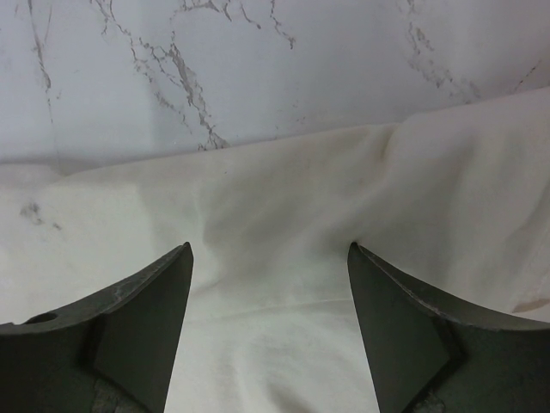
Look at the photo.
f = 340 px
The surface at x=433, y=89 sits 134 mm from the camera.
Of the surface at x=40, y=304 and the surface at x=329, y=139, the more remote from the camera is the surface at x=40, y=304.
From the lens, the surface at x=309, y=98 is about 145 mm away.
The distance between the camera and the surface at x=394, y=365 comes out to 95 mm.
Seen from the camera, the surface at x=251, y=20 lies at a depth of 142 mm.
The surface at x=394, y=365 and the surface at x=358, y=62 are 113 mm apart.
